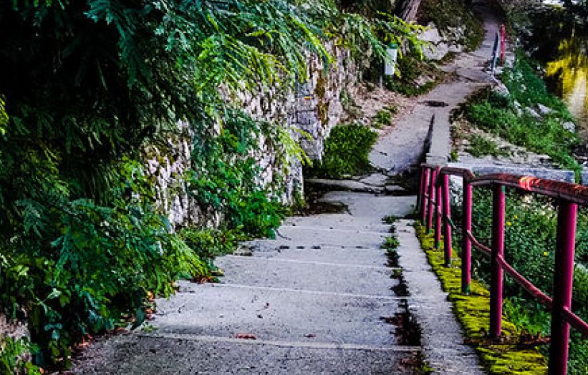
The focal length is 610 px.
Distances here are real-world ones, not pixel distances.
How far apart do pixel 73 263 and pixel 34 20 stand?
3.09 ft

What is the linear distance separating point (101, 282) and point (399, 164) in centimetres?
1096

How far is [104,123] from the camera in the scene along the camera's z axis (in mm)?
2945

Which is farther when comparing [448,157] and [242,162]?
[448,157]

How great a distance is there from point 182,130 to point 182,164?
0.35 meters

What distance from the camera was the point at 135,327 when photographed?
10.4 ft

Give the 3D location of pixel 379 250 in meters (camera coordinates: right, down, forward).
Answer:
(0.92, 0.68, 6.54)

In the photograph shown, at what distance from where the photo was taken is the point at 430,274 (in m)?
5.01

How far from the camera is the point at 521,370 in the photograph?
2.72 metres

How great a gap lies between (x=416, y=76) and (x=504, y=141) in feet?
16.7

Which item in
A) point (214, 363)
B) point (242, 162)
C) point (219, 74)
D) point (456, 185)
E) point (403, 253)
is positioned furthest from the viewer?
point (456, 185)

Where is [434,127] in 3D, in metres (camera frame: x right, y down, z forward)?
(3.02, -1.29, 13.15)

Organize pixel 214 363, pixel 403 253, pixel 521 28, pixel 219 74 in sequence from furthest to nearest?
1. pixel 521 28
2. pixel 403 253
3. pixel 214 363
4. pixel 219 74

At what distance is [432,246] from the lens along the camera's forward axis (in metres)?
6.42

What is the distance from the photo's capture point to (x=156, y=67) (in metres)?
2.95

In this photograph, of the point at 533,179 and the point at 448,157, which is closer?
the point at 533,179

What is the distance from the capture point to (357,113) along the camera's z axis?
15.1 meters

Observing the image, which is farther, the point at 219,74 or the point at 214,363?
the point at 214,363

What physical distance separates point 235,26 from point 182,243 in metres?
0.96

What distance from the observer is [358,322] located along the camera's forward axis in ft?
12.1

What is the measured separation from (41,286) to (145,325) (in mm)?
738

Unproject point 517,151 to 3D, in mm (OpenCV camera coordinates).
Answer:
(4976, -805, 13607)

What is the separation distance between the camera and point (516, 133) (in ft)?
48.6
